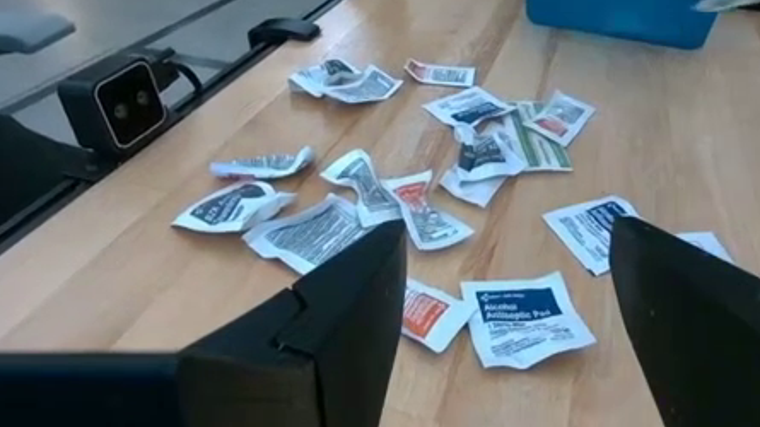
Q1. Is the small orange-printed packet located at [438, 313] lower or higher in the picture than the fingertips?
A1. In the picture, the small orange-printed packet located at [438, 313] appears lower than the fingertips.

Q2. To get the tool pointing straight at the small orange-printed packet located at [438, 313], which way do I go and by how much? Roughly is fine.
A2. Aiming the tool tip at the small orange-printed packet located at [438, 313] without moving forward requires 19 millimetres to the left and 104 millimetres down.

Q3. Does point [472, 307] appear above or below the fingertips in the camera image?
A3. Point [472, 307] appears below the fingertips in the camera image.

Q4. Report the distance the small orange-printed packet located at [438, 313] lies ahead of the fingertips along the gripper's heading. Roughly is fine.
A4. The fingertips would draw even with the small orange-printed packet located at [438, 313] after a forward move of 110 millimetres.

